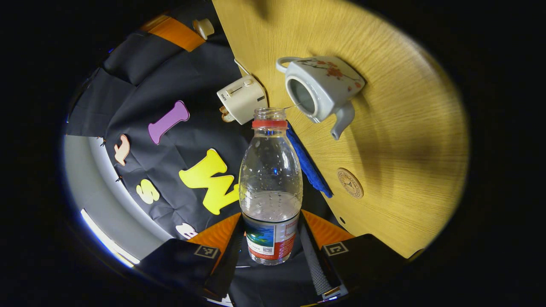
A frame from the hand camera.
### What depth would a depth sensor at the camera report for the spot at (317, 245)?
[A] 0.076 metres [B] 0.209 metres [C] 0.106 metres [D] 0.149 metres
A

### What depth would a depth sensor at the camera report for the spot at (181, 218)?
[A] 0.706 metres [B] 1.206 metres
A

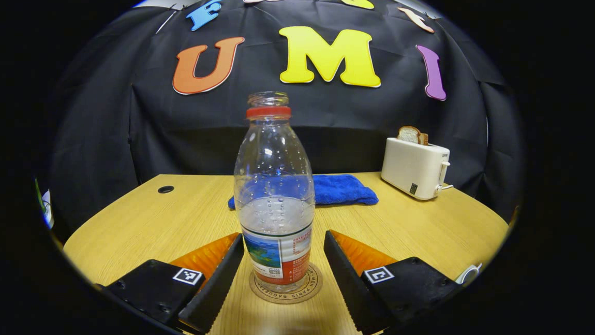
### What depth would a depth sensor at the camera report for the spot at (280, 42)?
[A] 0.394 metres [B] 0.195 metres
A

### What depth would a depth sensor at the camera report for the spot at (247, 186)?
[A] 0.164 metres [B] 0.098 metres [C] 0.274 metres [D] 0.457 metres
B

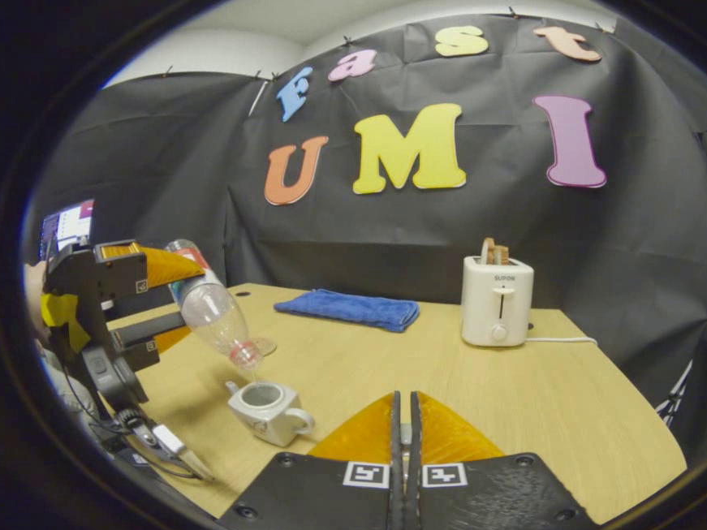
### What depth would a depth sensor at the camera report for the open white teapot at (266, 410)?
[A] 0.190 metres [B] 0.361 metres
A

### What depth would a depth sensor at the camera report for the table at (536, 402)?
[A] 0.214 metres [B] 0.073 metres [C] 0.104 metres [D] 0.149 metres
A

